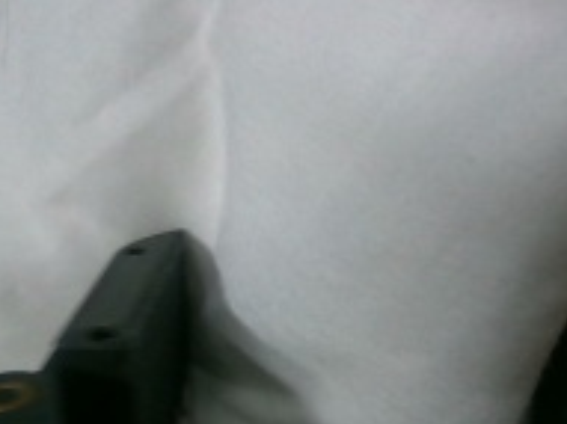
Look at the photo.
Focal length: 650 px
Please tell me the depth of point x=330, y=253 as seen from the camera. I need it in metres. Answer in a sentence. -> I'd say 0.083 m.
What's the camera depth reading for the cloth @ x=354, y=170, in metres? Answer in a sentence. -> I'd estimate 0.081 m.
which is nearer, point x=182, y=330 or point x=485, y=134
Answer in a sentence. -> It's point x=485, y=134.
distance from camera to point x=390, y=253, in metres? Answer in a sentence. -> The depth is 0.078 m.
Quick one: point x=500, y=283 or point x=114, y=244, which is farther out from the camera? Answer in a sentence. -> Point x=114, y=244 is farther.
Looking at this photo, what's the depth of point x=473, y=306, in metres? Tell me briefly. -> Roughly 0.074 m from the viewpoint.
